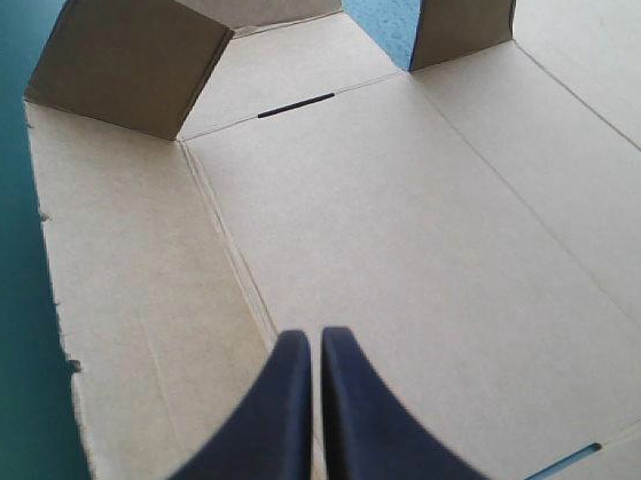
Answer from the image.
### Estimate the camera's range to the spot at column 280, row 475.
6.8 cm.

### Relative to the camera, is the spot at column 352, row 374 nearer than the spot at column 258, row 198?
yes

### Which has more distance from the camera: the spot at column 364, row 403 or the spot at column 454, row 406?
The spot at column 454, row 406, it's more distant.

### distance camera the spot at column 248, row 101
The spot at column 248, row 101 sits about 37.9 cm away.

